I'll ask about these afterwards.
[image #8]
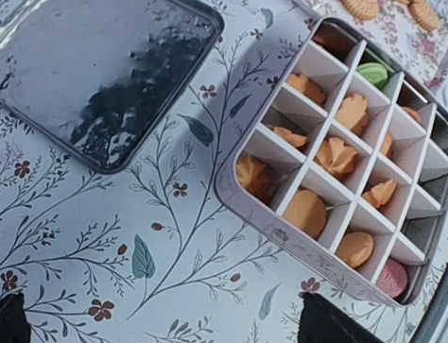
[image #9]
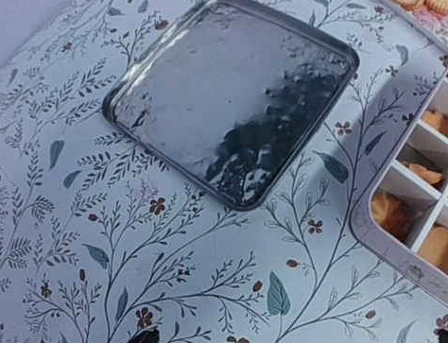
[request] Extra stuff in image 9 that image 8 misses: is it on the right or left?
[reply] left
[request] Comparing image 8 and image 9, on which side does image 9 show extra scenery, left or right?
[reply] left
